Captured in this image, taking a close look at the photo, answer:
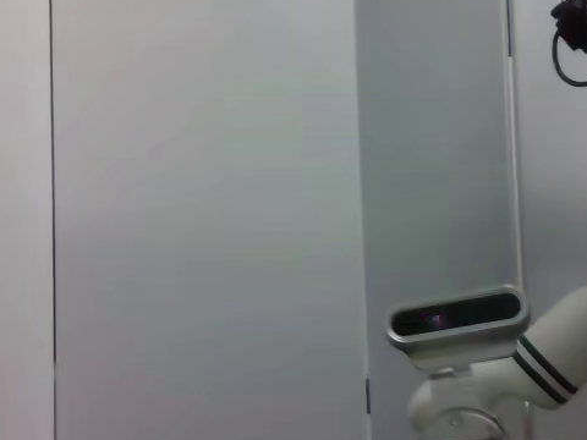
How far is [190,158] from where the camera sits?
0.900 meters

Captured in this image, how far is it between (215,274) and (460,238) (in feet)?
1.015

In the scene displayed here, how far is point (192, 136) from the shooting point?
901 millimetres

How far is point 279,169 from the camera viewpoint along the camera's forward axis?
0.905 metres

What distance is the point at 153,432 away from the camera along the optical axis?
0.887m

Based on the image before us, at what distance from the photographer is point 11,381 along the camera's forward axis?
2.627 feet

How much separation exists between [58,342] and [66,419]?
9.1 cm

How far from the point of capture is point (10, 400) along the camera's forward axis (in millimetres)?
797

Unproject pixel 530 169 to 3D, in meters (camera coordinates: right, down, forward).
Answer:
(0.302, -0.065, 0.956)

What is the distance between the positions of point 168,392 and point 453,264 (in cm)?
38.3

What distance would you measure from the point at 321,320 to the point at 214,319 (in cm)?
12.8

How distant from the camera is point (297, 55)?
91.0 centimetres

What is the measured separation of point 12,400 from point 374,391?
0.414 metres

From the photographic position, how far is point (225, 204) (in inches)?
35.39

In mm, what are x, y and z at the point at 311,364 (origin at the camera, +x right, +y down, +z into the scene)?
(21, 175, 899)

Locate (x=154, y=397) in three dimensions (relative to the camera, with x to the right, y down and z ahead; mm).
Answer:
(-165, 212, 888)

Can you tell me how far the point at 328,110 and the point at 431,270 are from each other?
23.8 cm

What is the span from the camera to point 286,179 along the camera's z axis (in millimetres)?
905
